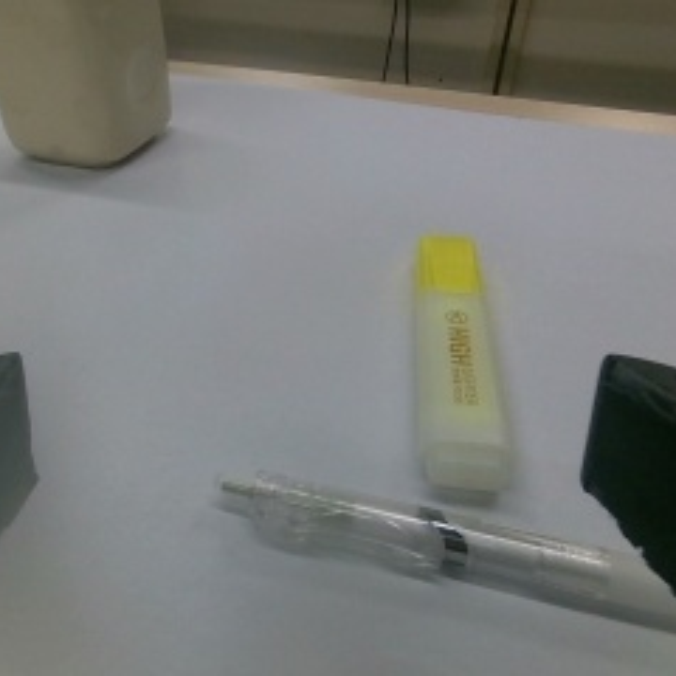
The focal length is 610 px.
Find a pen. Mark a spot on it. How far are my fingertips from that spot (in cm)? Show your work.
Where the fingertips would meet: pixel (298, 373), depth ≈ 11.2 cm
Pen: pixel (415, 539), depth ≈ 15.2 cm
Forward = object depth − fingertip depth = 15.2 − 11.2 = 4.0 cm
Right of the fingertips ≈ 3.2 cm
Down from the fingertips ≈ 4.4 cm
Straight-line distance = √(forward² + right² + down²) = √(4.0² + 3.2² + 4.4²) = 6.8 cm
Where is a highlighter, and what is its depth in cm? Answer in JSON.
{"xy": [463, 370], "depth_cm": 18.3}
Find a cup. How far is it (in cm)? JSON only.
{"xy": [74, 69], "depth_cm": 30.5}
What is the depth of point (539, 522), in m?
0.16
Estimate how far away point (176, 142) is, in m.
0.37
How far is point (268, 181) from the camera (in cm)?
32.3
